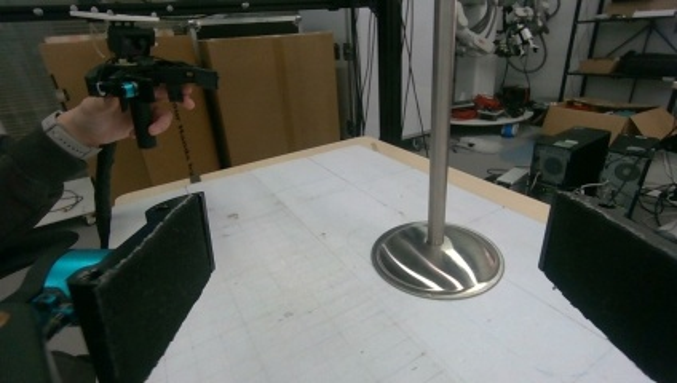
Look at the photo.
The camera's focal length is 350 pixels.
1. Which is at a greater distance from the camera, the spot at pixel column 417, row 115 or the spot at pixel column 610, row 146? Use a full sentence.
Of the pair the spot at pixel column 417, row 115 and the spot at pixel column 610, row 146, the one farther out is the spot at pixel column 417, row 115.
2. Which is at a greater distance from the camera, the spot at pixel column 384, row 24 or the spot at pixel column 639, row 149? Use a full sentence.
Of the pair the spot at pixel column 384, row 24 and the spot at pixel column 639, row 149, the one farther out is the spot at pixel column 639, row 149.
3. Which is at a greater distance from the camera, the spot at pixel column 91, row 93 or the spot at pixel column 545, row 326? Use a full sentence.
Of the pair the spot at pixel column 91, row 93 and the spot at pixel column 545, row 326, the one farther out is the spot at pixel column 91, row 93.
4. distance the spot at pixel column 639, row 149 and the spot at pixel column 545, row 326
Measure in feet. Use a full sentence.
The direct distance between the spot at pixel column 639, row 149 and the spot at pixel column 545, row 326 works out to 5.5 feet.
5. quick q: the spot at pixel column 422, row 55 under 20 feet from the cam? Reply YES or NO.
YES
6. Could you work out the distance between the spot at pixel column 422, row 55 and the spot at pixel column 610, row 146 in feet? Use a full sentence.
The spot at pixel column 422, row 55 and the spot at pixel column 610, row 146 sit about 4.2 feet from each other.
